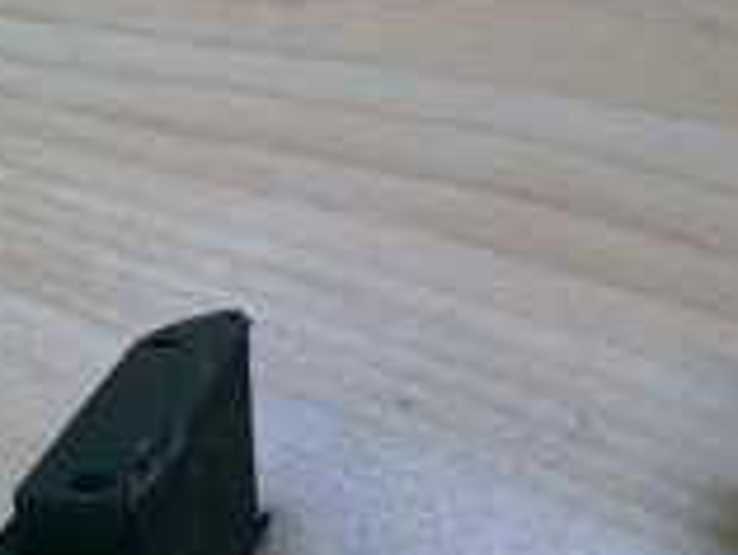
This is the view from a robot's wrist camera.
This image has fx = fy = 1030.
Give me the depth of the point at 49,350. Answer in inches. Answer in JSON. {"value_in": 4.8}
Of the point at 552,21 and the point at 730,515, which is a longer way from the camera? Answer in JSON. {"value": "point at 552,21"}
In terms of distance from the camera, does the point at 707,115 exceed the point at 660,303? Answer in JSON. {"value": true}
distance camera the point at 683,261
Answer in inches. Answer in JSON. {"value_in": 5.0}
